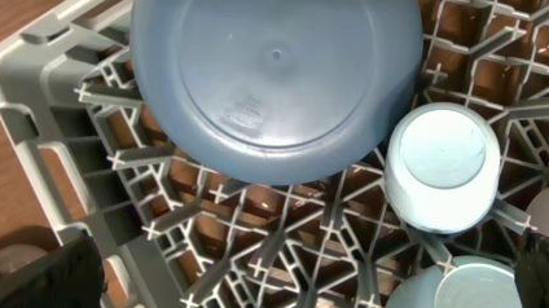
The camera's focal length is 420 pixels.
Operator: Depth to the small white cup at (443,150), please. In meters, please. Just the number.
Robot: 0.224
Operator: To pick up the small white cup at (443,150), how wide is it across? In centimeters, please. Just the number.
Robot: 6.0
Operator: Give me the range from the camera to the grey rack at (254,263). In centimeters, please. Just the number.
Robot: 31.6
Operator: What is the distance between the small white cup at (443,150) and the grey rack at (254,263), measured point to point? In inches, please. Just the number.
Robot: 6.7
